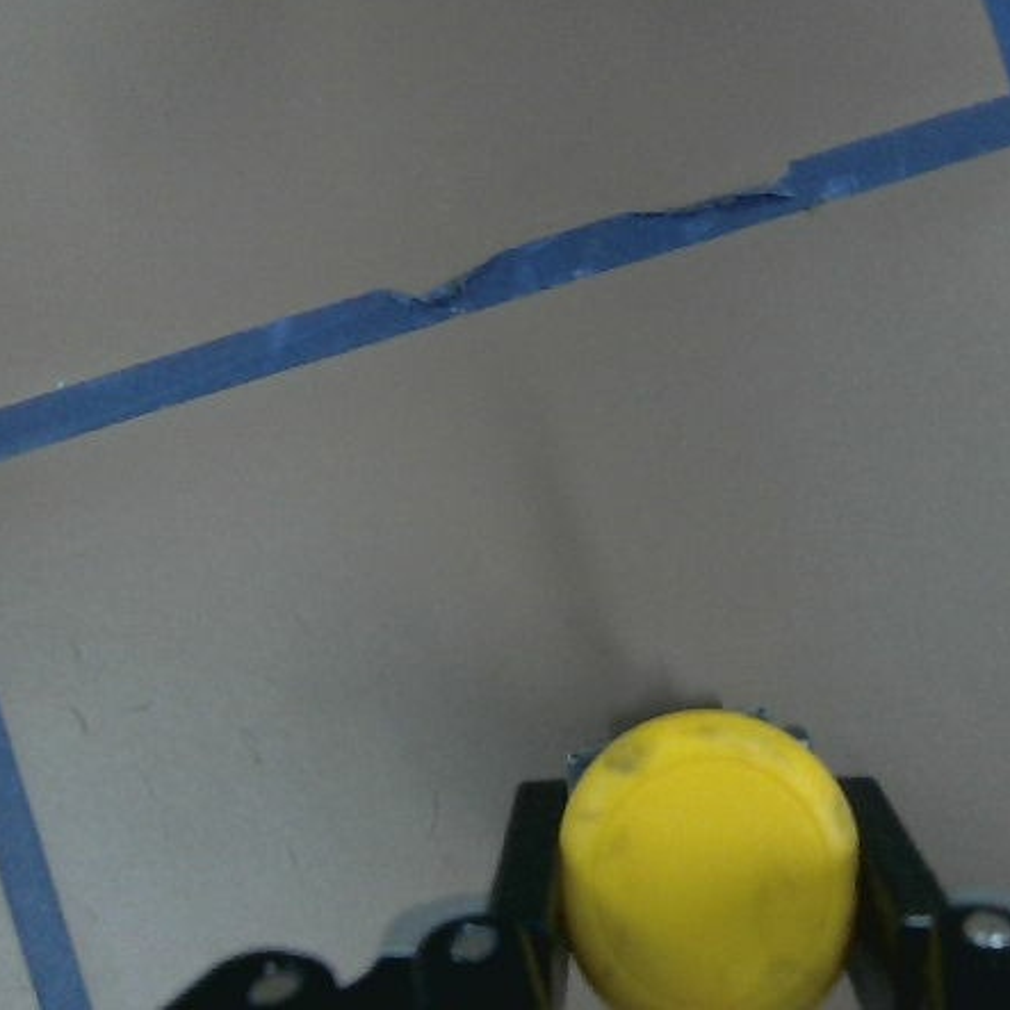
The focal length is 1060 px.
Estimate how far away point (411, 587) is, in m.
0.210
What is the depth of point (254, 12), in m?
0.210
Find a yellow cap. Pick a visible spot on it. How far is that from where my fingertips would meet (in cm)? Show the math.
Where the fingertips would meet: at (695, 844), depth ≈ 16.0 cm
Yellow cap: at (707, 828), depth ≈ 13.9 cm
Forward = object depth − fingertip depth = 13.9 − 16.0 = -2.1 cm
Right of the fingertips ≈ 0.0 cm
Down from the fingertips ≈ -1.0 cm
Distance = √(forward² + right² + down²) = √((-2.1)² + 0.0² + (-1.0)²) = 2.3 cm
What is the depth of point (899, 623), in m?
0.209
